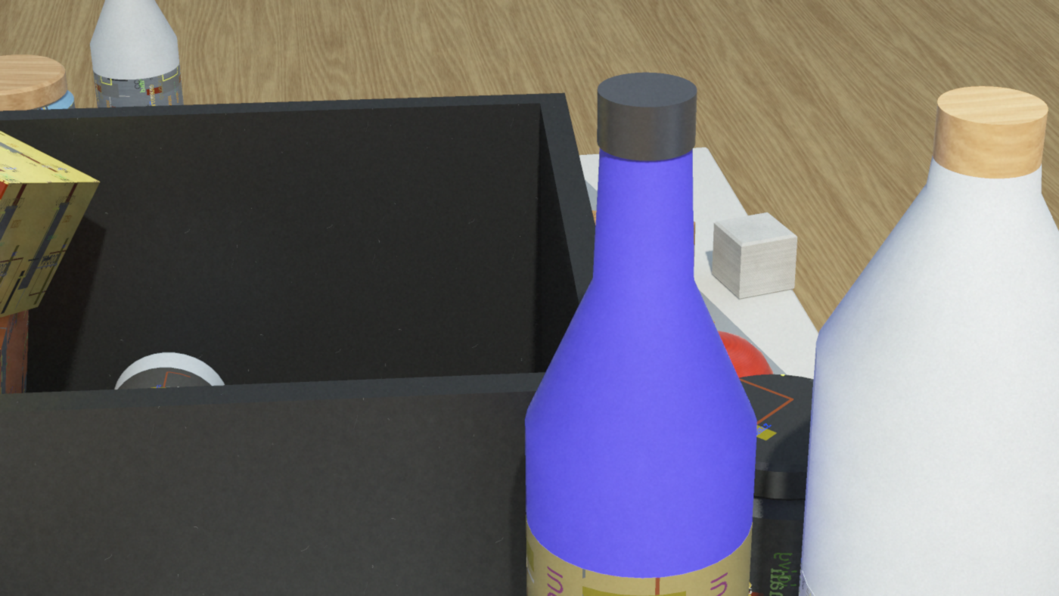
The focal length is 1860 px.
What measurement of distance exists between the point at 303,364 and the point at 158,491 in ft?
1.008

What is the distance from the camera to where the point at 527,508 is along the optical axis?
2.034 feet

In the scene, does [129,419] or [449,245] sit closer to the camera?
[129,419]

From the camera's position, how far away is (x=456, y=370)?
0.981 metres

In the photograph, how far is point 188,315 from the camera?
95.7 centimetres

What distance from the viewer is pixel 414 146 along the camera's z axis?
92.3cm

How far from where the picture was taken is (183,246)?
940mm

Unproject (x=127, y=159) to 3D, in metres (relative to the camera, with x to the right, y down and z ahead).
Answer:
(-0.198, -0.068, 0.917)

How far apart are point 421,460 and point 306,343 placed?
31.0 centimetres

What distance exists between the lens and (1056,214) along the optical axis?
301.3cm

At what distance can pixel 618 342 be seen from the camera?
57.7 cm

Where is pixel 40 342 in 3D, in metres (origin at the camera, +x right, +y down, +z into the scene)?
(-0.251, 0.023, 0.958)

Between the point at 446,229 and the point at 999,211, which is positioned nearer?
the point at 999,211

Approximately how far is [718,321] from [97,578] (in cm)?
48.2

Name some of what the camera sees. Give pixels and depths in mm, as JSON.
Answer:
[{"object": "cube", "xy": [754, 255], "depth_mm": 1092}]

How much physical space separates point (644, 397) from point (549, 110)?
0.354 metres

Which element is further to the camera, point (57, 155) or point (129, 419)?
point (57, 155)

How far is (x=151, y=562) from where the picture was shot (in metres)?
0.682
